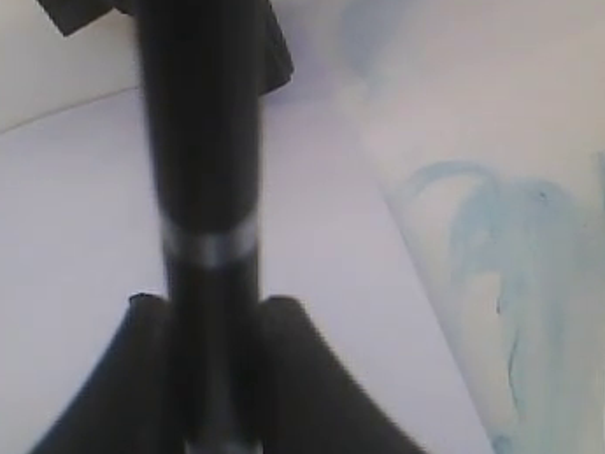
[request] What is the distance between the camera and pixel x=116, y=67? Tell me briefly.
[reply] Its depth is about 37.3 cm.
[request] What distance is there between pixel x=484, y=370 and pixel x=455, y=249? Tell me briefly.
[reply] 4.4 cm
[request] Tell me: pixel x=484, y=370 or pixel x=327, y=360, which is nearer the camera? Tell me briefly.
[reply] Pixel x=327, y=360 sits closer.
